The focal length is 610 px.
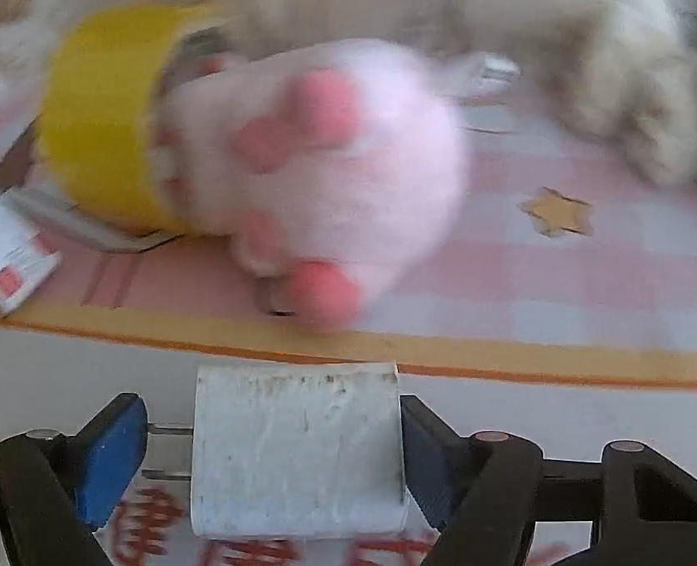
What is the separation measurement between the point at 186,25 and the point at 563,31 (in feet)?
0.544

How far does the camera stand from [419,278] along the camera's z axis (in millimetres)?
208

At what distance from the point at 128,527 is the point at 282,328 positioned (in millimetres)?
79

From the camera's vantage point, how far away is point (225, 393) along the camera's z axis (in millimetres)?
121

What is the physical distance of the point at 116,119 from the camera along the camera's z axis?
16.9 cm

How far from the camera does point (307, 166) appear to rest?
0.536 ft

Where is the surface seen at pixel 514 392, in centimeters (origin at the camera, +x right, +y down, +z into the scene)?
(4.9, 3.2, 17.7)

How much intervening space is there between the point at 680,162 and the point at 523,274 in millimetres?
84

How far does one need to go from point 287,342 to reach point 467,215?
0.269ft

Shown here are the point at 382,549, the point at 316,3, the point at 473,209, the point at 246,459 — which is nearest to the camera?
the point at 246,459

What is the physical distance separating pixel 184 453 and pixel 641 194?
191 millimetres

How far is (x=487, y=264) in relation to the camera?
8.24 inches

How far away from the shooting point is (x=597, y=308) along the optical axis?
19.3cm

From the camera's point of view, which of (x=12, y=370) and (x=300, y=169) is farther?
(x=12, y=370)

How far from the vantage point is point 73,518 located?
67 millimetres

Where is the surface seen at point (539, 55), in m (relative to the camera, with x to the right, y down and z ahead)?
(0.090, -0.102, 0.262)

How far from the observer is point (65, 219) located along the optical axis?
24.3 centimetres

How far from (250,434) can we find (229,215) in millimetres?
89

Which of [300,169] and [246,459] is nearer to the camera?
[246,459]

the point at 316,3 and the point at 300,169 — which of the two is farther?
the point at 316,3

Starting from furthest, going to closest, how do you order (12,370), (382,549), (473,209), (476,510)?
1. (473,209)
2. (12,370)
3. (382,549)
4. (476,510)

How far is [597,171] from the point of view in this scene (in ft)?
0.771

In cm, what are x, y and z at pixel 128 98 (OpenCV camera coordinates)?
(-6.3, -5.4, 16.7)
